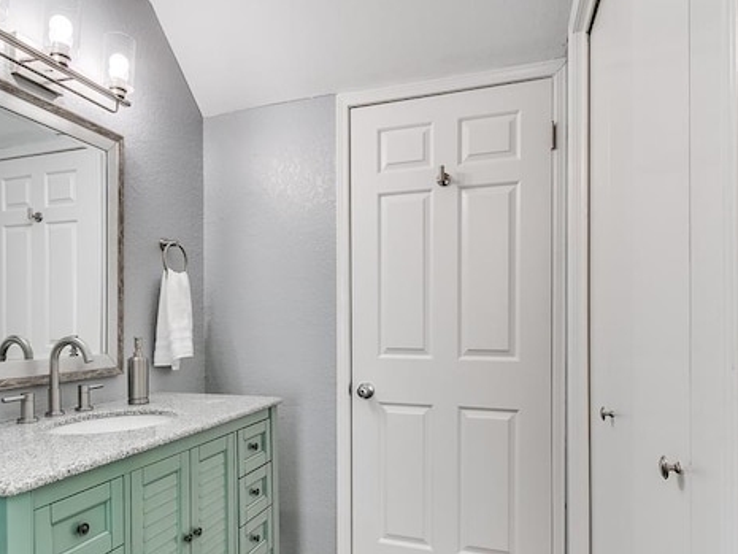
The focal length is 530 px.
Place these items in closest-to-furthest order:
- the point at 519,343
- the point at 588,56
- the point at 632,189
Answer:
the point at 632,189 < the point at 588,56 < the point at 519,343

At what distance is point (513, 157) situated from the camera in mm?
2065

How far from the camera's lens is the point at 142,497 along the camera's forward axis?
3.93 feet

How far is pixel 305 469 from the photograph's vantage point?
7.24 ft

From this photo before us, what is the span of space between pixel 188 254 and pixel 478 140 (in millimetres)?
1295

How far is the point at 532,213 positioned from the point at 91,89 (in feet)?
5.30

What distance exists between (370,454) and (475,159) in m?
1.26

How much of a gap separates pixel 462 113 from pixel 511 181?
34 centimetres

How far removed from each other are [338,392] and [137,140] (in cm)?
129

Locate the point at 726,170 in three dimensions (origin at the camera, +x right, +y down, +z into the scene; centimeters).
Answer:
(34, -10, 54)

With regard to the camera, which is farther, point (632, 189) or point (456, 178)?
point (456, 178)

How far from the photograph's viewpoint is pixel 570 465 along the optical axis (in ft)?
5.72

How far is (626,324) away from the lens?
1.17m

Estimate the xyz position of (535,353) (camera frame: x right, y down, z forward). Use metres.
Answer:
(0.61, 0.29, 1.99)

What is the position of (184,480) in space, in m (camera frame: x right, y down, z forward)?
(-0.50, 0.55, 1.36)

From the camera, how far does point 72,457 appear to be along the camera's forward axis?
105 centimetres

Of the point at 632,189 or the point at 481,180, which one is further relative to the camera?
the point at 481,180

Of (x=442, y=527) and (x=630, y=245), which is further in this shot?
(x=442, y=527)

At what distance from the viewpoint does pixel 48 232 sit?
1606 mm

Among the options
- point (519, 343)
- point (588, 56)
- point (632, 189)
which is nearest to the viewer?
point (632, 189)

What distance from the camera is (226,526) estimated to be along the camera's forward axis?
1.55 metres

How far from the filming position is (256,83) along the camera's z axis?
229 centimetres

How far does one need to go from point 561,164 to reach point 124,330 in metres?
1.71
